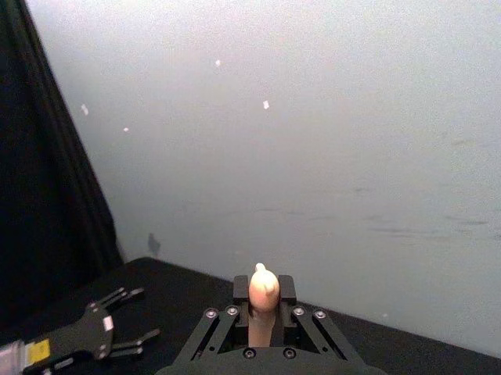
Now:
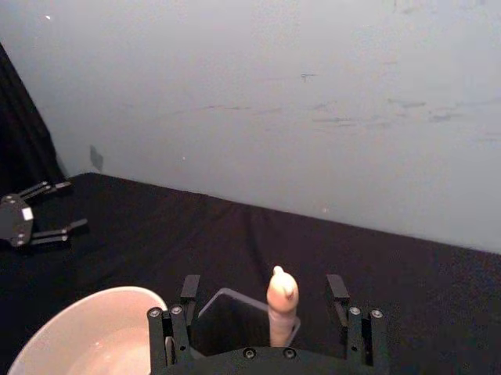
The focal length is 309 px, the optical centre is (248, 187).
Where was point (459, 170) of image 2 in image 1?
out of view
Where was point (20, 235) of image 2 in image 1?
[102, 347]
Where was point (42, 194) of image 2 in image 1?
[119, 301]
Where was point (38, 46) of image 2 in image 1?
[114, 150]
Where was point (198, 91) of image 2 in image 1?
[254, 195]
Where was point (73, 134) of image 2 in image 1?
[135, 222]
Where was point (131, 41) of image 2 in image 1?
[195, 150]
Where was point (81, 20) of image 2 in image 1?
[153, 133]
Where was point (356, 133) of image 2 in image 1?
[414, 244]
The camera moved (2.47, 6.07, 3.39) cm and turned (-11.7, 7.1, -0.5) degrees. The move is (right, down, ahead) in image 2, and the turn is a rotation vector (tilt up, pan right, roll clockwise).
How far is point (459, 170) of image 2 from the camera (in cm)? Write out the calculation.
Match in image 1: out of view, so can't triangulate
Depth by eye ≈ 35.0 cm
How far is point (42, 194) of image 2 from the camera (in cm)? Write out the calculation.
Match in image 1: (119, 301)
Lens distortion: small
With the camera's turn undone = (119, 301) rotated by (11.7, -7.1, 0.5) degrees = (79, 237)
Disparity in y = 237 - 194 = 43 px
Pixels from centre = 237 - 187 = 50 px
Depth = (focal length × move down - pixels from centre × move ahead) / disparity = (309 × 6.07 - 50 × 3.39) / 43 = (1875.63 - 169.5) / 43 = 1706.13 / 43 = 39.7 cm
